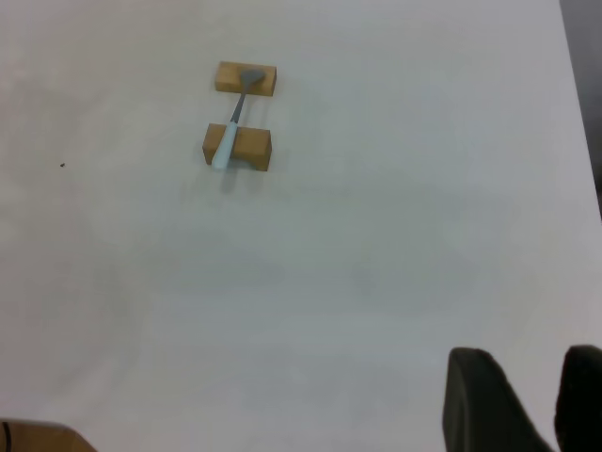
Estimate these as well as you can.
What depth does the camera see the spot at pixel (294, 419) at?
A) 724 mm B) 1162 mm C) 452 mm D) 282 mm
C

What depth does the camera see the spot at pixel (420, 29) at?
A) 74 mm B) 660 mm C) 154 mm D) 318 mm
B

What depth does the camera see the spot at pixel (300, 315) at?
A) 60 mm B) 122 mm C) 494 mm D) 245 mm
C

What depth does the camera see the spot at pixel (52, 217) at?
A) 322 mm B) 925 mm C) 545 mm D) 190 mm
C

